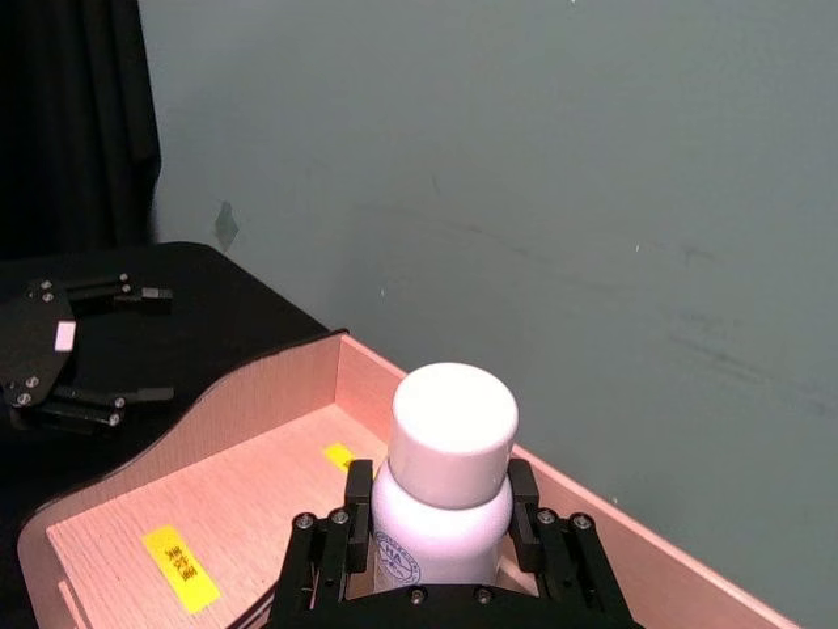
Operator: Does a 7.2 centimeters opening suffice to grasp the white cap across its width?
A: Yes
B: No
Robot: A
